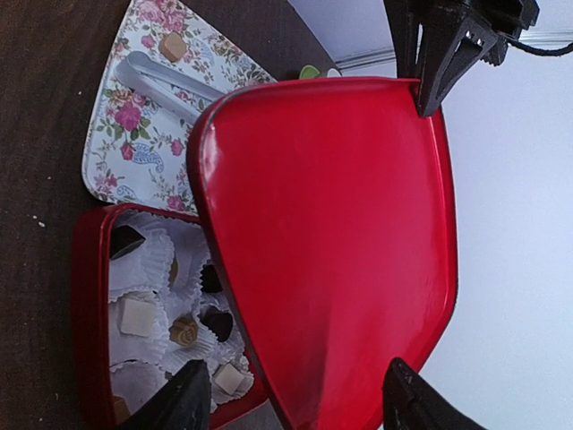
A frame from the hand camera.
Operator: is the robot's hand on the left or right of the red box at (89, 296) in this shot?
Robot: right
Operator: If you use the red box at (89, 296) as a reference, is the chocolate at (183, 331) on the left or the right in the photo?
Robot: right
